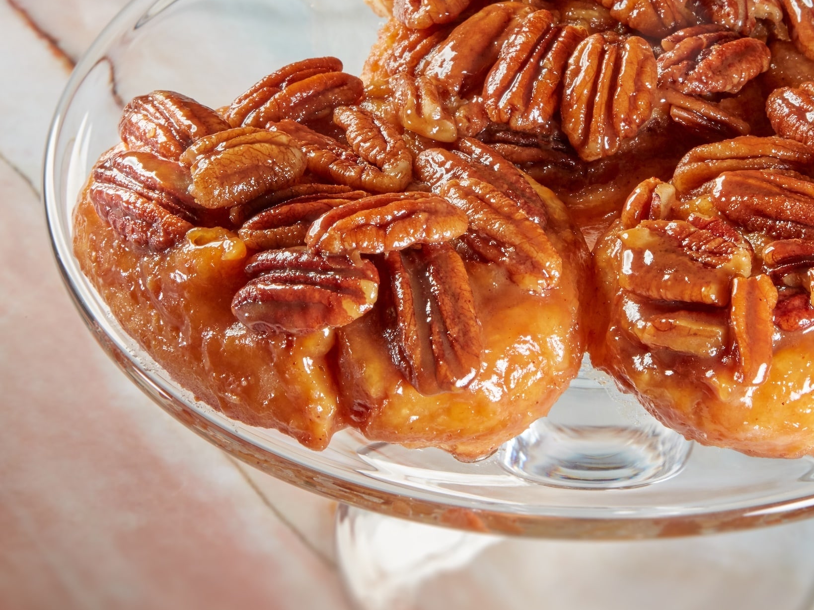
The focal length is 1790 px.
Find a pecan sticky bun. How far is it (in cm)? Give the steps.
Location: (333, 267)
Edges: (90, 180), (582, 351)
Span in the image = √((582 - 90)² + (351 - 180)²) = 521 px
Real span ≈ 10.2 cm
Distance = focal length · real span / span in the image = 1790 · 10.2 / 521 = 35.0 cm
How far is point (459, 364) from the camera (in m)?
0.338
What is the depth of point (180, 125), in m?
0.373
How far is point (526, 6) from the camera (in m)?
0.395
